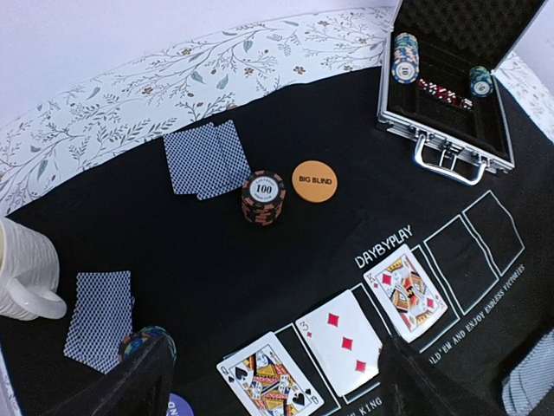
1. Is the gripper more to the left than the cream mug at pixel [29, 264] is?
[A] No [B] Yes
A
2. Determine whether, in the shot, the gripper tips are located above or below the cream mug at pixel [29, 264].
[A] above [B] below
B
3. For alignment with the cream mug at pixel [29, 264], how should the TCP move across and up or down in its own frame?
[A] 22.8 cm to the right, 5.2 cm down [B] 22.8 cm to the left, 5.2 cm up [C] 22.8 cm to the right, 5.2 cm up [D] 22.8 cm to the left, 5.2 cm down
D
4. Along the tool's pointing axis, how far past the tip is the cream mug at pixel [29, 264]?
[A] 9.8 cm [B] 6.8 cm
A
